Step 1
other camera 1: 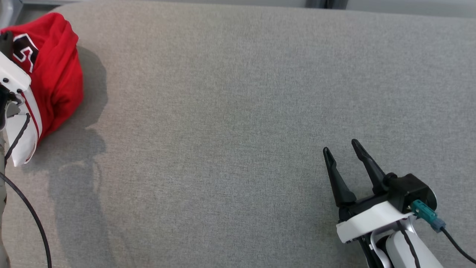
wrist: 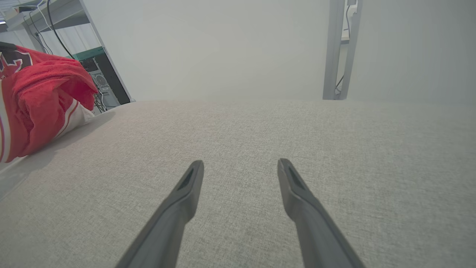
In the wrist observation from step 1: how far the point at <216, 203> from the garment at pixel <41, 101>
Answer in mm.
364
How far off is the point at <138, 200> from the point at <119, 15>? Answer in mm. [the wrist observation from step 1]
870
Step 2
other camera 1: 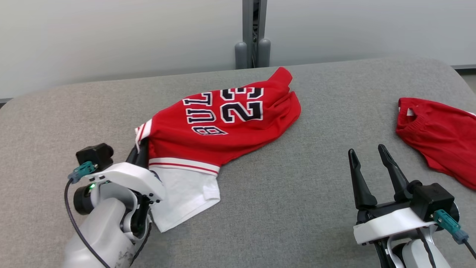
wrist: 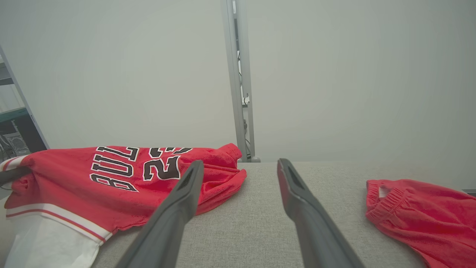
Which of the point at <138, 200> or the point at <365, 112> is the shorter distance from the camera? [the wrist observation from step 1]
point at <138, 200>
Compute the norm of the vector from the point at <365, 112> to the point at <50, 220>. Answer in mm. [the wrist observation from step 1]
408
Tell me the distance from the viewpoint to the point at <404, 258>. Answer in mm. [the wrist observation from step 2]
197
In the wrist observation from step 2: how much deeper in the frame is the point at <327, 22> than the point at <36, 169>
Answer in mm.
304
